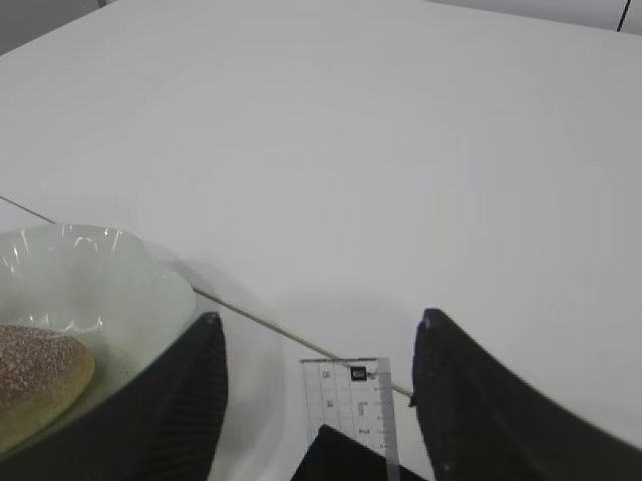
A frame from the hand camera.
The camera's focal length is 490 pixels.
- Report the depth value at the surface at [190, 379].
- 3.4 inches
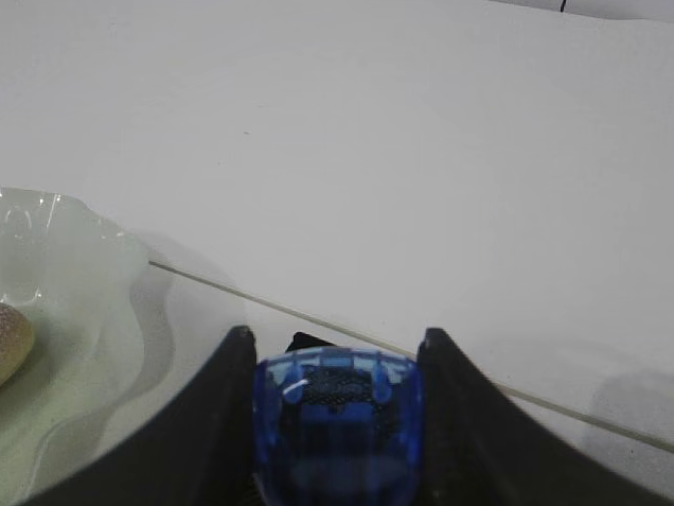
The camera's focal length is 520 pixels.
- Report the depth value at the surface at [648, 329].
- 12.4 inches
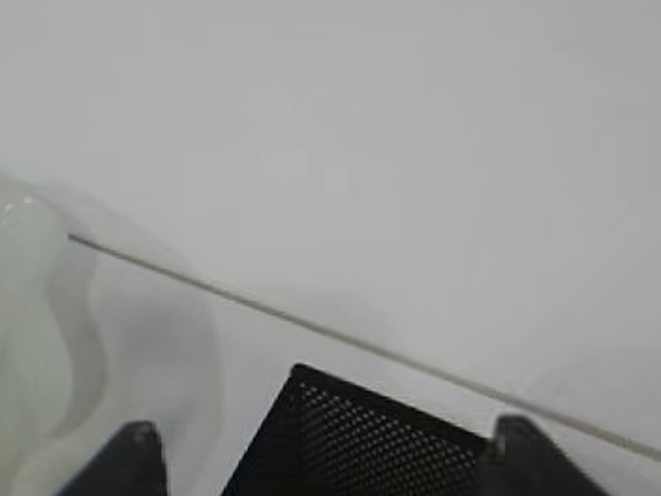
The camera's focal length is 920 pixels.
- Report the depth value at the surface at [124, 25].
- 19.5 inches
